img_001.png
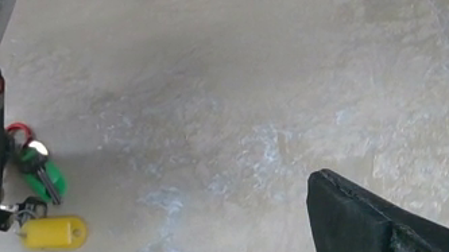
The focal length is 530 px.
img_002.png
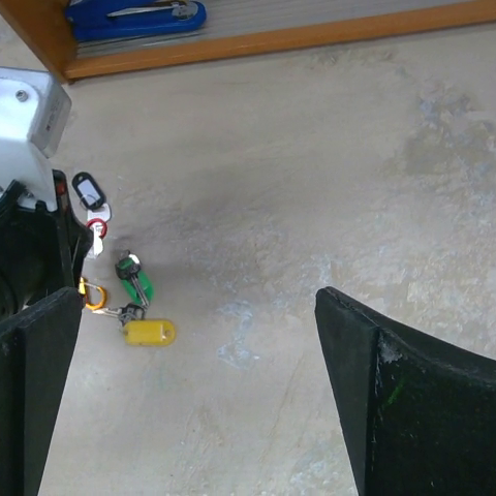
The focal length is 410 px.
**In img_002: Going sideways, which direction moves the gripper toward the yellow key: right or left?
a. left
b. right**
a

